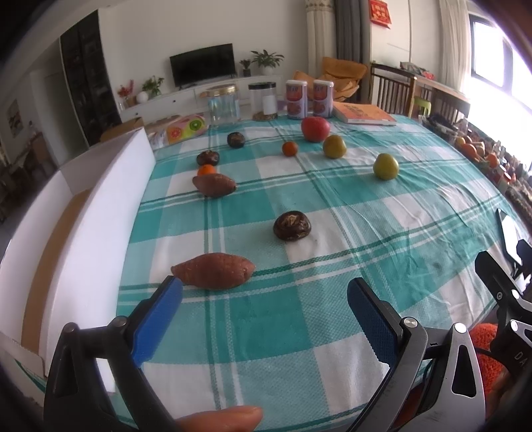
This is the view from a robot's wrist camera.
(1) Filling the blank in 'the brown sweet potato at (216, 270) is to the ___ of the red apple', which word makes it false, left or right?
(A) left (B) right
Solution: (B)
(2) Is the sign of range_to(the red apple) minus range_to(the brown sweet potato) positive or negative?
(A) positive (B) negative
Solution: (A)
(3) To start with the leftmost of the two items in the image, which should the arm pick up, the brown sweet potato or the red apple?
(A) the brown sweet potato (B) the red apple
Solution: (A)
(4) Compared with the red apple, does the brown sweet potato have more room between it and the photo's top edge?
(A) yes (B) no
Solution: (A)
